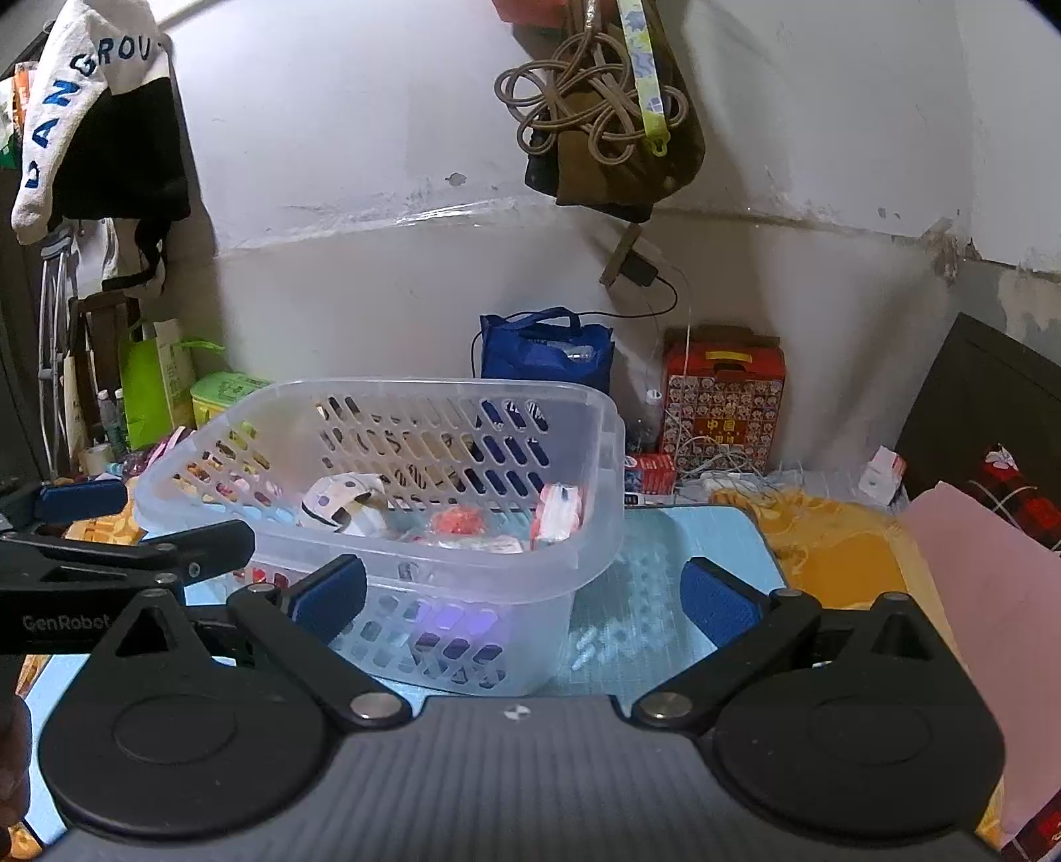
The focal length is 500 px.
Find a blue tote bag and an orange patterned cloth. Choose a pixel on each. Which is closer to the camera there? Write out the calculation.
Blue tote bag: pixel (548, 351), depth: about 86.8 cm
Orange patterned cloth: pixel (835, 550), depth: about 61.4 cm
Comparison: 61.4 < 86.8
Answer: orange patterned cloth
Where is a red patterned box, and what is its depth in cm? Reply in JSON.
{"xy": [723, 398], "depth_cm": 95.6}
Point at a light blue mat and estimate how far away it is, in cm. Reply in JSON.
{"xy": [664, 596], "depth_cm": 32.1}
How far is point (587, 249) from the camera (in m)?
0.904
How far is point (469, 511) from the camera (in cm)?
35.3
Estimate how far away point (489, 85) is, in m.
0.768
